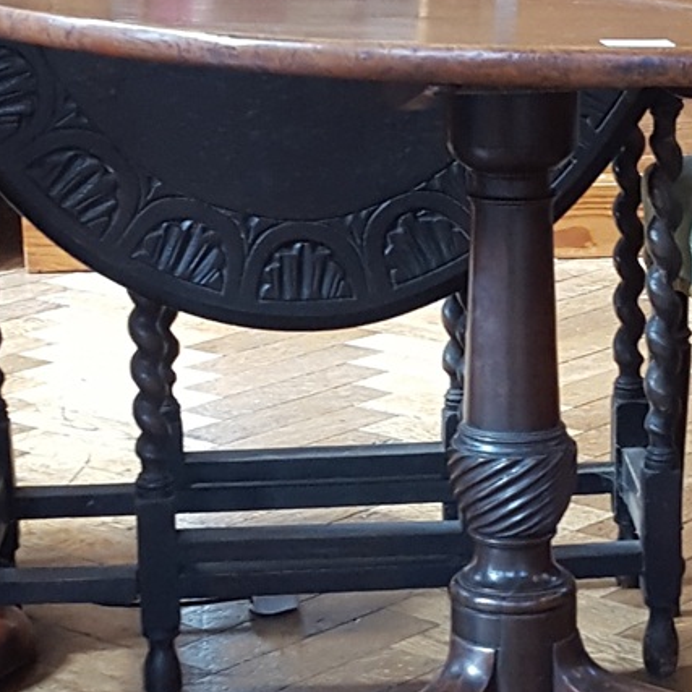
1. Depth-wise, the round mahogany table top at pixel (512, 5) or the spiral carved column at pixel (666, 394): which comes first?
The round mahogany table top.
2. Measure how far the round mahogany table top at pixel (512, 5) and the spiral carved column at pixel (666, 394) are from each other. No need to be exact.
About 0.8m.
